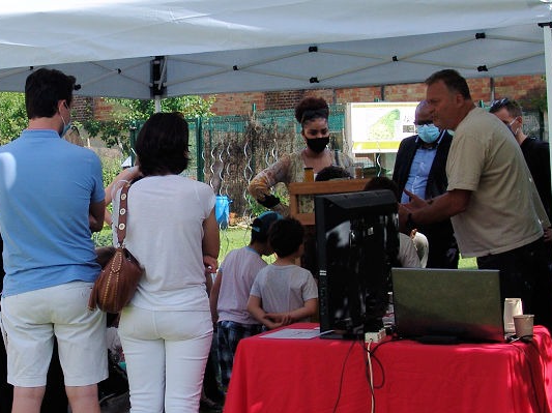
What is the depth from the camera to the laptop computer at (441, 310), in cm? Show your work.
Opposite edges: (393, 304), (504, 306)
Real span across the line of sight ≈ 37.2 cm
Span in pixels = √((504 − 393)² + (306 − 304)²) = 111 px
Focal length ≈ 1080 px
Depth = focal length × real span ÷ span in pixels = 1080 × 37.2 ÷ 111 = 361.9 cm
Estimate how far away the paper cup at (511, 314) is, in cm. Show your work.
Opposite edges: (513, 298), (513, 334)
Real span across the line of sight ≈ 13.1 cm
Span in pixels = 334 − 298 = 36 px
Depth = focal length × real span ÷ span in pixels = 1080 × 13.1 ÷ 36 = 393.0 cm
